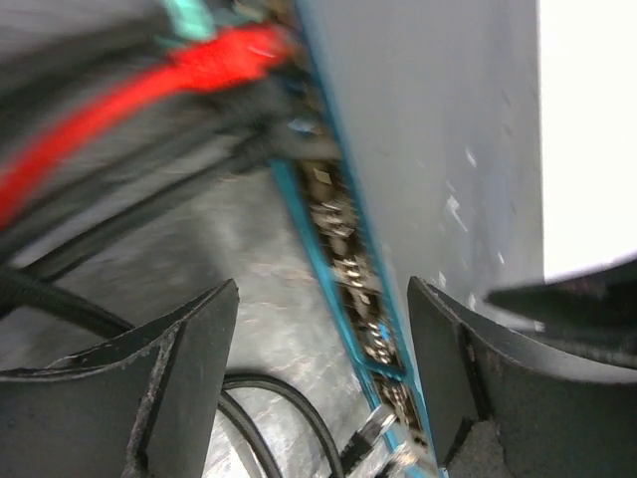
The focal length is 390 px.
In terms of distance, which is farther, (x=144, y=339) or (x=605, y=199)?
(x=605, y=199)

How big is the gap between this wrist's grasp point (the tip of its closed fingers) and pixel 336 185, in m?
0.041

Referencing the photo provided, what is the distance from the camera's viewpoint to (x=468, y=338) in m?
0.092

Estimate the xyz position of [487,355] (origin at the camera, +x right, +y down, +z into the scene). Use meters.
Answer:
(0.034, 0.024, 0.081)

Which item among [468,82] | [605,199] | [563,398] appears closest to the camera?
[563,398]

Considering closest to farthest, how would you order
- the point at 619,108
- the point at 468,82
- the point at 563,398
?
the point at 563,398 < the point at 468,82 < the point at 619,108

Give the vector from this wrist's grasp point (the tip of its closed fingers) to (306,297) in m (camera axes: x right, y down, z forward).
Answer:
(-0.007, 0.010, 0.045)

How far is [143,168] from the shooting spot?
12.4 cm

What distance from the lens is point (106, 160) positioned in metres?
0.115

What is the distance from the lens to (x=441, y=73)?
0.611 feet

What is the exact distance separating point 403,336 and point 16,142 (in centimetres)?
16.6

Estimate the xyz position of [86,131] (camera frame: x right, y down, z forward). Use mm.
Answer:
(-60, -28, 98)

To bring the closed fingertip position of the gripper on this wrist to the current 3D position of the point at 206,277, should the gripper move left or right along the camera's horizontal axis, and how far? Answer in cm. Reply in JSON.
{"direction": "left", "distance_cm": 4.3}

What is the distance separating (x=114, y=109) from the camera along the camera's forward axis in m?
0.100

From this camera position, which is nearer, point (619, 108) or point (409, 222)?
point (409, 222)

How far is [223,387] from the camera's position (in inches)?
6.25

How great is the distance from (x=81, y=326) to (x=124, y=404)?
59 millimetres

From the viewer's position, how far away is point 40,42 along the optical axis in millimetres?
100

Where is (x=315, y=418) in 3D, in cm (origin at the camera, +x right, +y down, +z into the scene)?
(-0.5, 9.5, 20.6)

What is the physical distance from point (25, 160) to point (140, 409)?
0.224 feet

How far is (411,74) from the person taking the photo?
16.5 centimetres

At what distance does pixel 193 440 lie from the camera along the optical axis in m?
0.105

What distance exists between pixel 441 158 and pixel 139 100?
0.144 meters

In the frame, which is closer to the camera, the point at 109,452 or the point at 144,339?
the point at 109,452

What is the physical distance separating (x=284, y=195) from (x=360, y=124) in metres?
0.050

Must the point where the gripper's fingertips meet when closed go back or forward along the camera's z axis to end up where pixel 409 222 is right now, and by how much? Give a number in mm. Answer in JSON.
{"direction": "forward", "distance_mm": 31}

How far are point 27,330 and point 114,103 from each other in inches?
2.59
